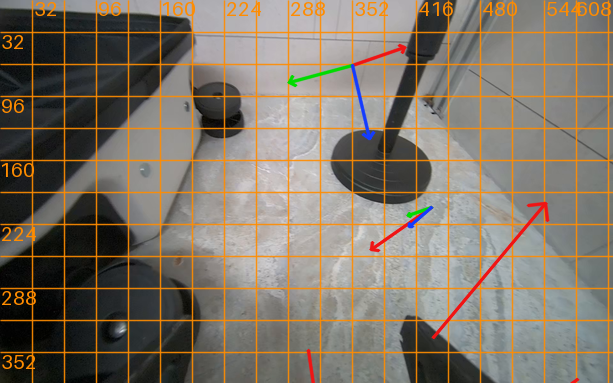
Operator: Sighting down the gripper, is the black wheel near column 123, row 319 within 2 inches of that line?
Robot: nope
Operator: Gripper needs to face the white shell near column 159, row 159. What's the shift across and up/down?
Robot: left: 4.9 inches, then up: 1.3 inches
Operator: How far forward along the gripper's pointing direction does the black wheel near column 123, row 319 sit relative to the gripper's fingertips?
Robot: 0.6 inches
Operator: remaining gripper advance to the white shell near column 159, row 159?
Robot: 4.8 inches
